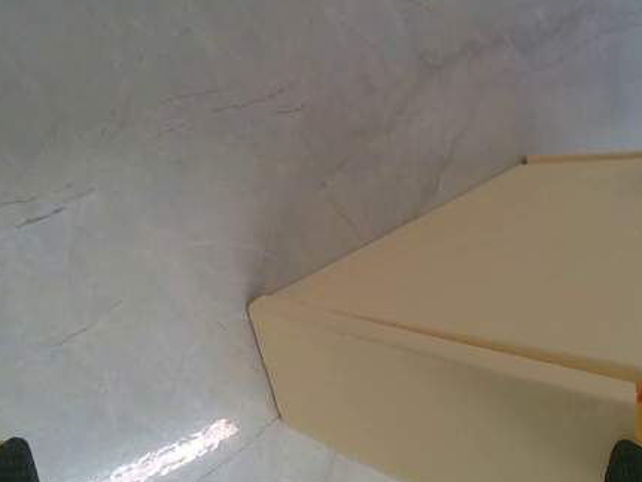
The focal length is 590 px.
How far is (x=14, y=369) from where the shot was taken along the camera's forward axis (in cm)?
12.2

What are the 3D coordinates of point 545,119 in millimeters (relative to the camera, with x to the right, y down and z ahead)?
(100, -54, 262)

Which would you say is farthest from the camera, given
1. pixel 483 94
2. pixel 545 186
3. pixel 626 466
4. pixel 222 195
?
pixel 483 94

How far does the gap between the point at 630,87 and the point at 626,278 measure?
9.58 inches

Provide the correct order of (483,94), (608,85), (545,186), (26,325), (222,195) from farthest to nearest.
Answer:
(608,85) > (483,94) > (545,186) > (222,195) > (26,325)

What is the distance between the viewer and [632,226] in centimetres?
15.1

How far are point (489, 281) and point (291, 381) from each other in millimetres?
59

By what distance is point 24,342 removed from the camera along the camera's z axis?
0.123 metres

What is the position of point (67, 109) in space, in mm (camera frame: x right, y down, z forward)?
(-54, -28, 125)

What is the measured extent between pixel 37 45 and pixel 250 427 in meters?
0.110

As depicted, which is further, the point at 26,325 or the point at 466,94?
the point at 466,94

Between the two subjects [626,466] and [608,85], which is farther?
[608,85]

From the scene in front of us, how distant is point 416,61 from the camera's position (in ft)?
0.656

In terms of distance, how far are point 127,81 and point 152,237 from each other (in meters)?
0.036

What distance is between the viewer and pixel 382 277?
0.159 meters

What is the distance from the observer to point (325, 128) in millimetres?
175

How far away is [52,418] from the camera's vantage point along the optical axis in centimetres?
12.8

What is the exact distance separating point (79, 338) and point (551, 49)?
23.0 cm

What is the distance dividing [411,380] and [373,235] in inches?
3.05

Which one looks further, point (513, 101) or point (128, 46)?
point (513, 101)

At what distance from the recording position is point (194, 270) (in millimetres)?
149

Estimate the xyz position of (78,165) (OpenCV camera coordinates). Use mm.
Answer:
(-53, -16, 127)

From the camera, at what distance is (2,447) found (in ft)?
0.274
